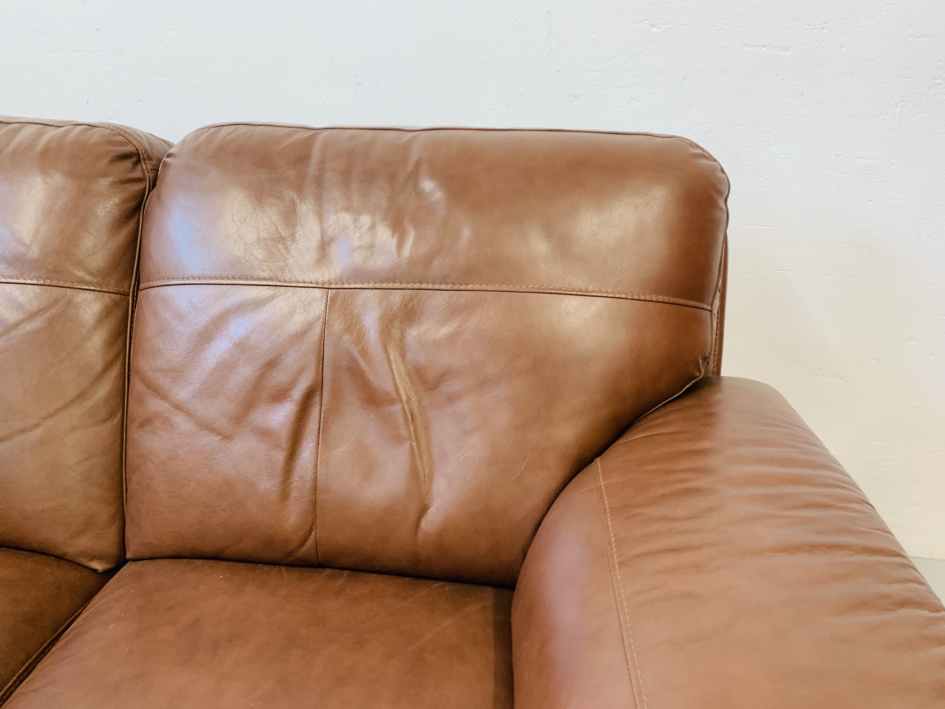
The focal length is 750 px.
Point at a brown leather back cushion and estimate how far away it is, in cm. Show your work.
Position in the image: (405, 337)
Endpoints: (131, 427), (722, 229)
Size in pixels = sqrt((722 - 131)^2 + (427 - 229)^2) = 623 px
True size ≈ 71.0 cm
Distance = focal length * true size / size in pixels = 750 * 71.0 / 623 = 85.5 cm
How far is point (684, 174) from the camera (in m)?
0.832
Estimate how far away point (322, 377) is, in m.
0.857
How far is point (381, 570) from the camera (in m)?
0.866
